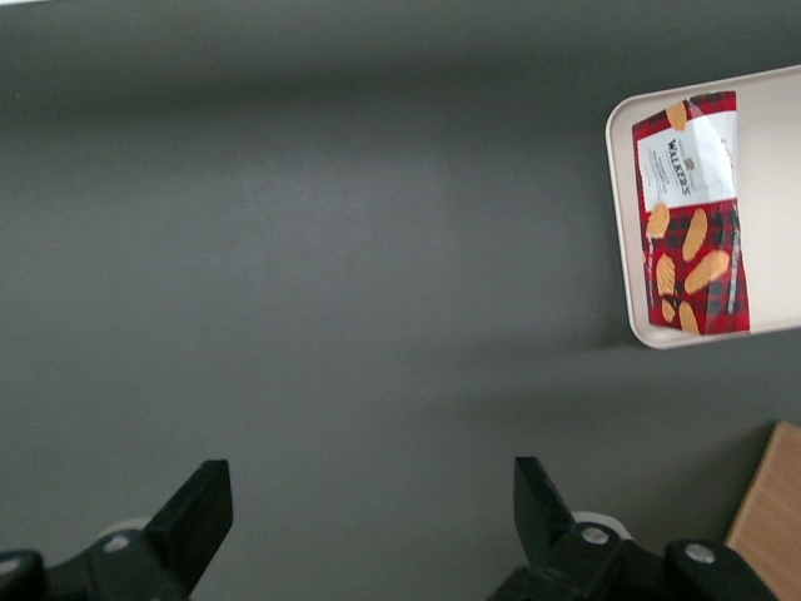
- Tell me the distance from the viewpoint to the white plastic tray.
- Somewhere near 49.8 cm.
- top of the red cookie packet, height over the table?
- Its top is 10.0 cm up.
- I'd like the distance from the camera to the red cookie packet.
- The red cookie packet sits about 43.4 cm away.
